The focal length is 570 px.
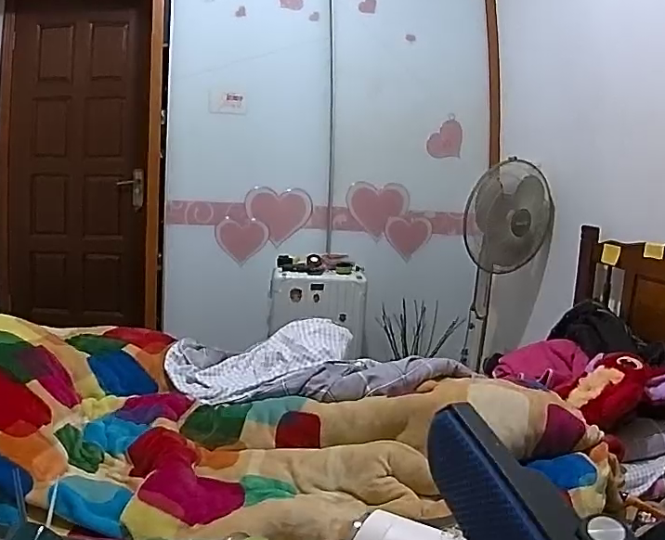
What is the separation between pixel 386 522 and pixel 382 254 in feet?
6.745

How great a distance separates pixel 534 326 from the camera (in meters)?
2.318

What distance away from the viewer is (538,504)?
9.0 centimetres

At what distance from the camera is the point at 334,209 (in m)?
2.487

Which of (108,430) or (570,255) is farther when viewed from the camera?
(570,255)

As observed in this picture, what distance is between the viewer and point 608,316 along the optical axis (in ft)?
5.159

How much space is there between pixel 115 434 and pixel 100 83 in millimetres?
2332

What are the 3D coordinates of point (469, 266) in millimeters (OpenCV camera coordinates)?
(650, -11, 2645)

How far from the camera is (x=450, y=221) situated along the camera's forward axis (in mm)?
2603

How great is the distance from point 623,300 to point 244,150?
1.615 meters

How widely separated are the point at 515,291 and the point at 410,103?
95.2 centimetres

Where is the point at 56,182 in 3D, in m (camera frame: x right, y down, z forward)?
(-1.454, -0.470, 2.756)

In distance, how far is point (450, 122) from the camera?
2544mm

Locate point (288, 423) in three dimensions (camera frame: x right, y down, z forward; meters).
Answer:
(-0.075, 0.287, 1.046)

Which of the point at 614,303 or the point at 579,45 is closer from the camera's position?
the point at 614,303

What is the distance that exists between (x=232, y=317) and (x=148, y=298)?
1.238 feet

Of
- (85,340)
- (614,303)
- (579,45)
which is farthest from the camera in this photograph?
(579,45)

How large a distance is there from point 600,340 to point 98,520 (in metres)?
1.353

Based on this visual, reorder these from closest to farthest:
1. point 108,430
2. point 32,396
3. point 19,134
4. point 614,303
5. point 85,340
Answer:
point 32,396 → point 108,430 → point 85,340 → point 614,303 → point 19,134

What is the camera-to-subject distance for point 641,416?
1216 millimetres

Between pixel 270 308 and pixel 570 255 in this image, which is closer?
pixel 570 255

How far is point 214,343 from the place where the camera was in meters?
2.458

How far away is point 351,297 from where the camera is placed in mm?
2192
